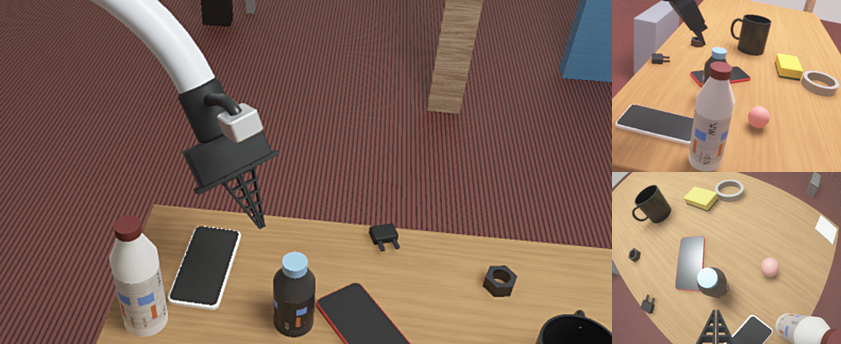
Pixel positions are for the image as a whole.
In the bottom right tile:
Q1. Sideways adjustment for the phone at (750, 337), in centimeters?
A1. right by 7.6 centimeters

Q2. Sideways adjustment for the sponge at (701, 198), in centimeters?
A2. left by 4.6 centimeters

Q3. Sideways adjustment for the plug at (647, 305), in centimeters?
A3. left by 17.9 centimeters

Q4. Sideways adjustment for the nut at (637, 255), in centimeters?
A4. left by 24.9 centimeters

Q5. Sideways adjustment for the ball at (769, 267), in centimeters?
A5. right by 11.1 centimeters

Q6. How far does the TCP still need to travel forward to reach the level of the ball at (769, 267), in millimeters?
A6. approx. 111 millimeters

